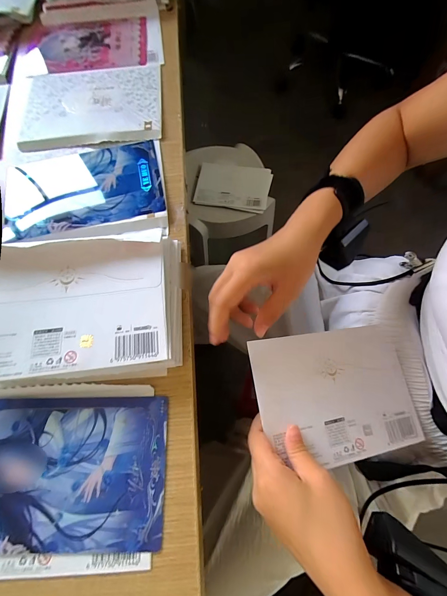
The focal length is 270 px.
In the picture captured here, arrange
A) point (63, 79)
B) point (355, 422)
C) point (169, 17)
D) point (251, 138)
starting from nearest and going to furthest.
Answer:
point (355, 422) → point (63, 79) → point (169, 17) → point (251, 138)

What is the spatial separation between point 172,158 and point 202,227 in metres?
0.34

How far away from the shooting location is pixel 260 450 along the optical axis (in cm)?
22.3

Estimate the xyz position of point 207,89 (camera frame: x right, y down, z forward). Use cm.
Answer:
(-8.4, -108.1, 137.8)

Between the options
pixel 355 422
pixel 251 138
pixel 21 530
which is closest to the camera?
pixel 21 530

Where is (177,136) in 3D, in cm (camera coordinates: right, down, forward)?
(-5.7, -20.0, 32.7)

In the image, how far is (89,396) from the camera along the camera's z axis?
0.763 feet

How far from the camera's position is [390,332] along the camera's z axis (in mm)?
319

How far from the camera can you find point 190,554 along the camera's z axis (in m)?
0.20

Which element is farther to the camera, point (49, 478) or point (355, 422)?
point (355, 422)

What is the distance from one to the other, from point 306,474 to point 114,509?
152 millimetres

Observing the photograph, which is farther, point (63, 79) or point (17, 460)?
point (63, 79)

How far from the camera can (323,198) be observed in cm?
26.0

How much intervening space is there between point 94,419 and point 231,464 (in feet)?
1.43

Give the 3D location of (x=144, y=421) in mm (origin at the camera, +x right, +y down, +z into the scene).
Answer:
(-67, 105, 225)

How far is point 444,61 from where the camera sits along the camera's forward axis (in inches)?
41.79

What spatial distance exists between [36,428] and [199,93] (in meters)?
1.67

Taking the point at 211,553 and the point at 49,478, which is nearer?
the point at 49,478

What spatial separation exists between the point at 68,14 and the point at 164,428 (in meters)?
0.60

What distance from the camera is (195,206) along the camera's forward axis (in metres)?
0.66

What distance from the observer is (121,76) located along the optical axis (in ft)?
1.19

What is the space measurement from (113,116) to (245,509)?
54.7 centimetres

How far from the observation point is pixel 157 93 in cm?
35.0
